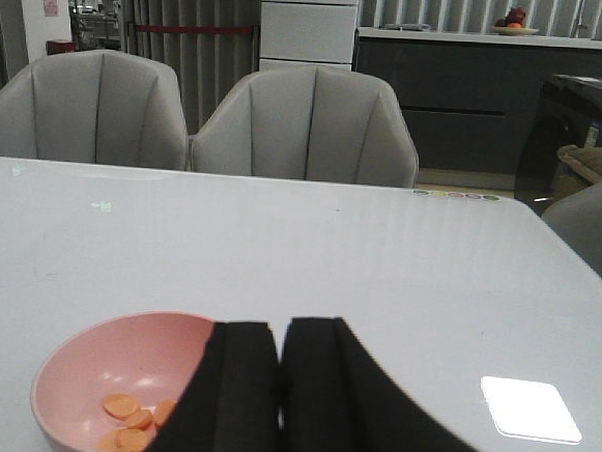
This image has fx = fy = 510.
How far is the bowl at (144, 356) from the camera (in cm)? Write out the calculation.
Actual size ≈ 7.7 cm
Opposite edges: (64, 343), (155, 404)
Size in the image = √((155 − 64)² + (404 − 343)²) = 110 px
Depth = focal length × actual size ÷ size in the image = 510 × 7.7 ÷ 110 = 35.7 cm
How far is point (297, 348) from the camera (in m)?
0.104
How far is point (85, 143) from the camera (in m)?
1.207
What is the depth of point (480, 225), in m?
0.726
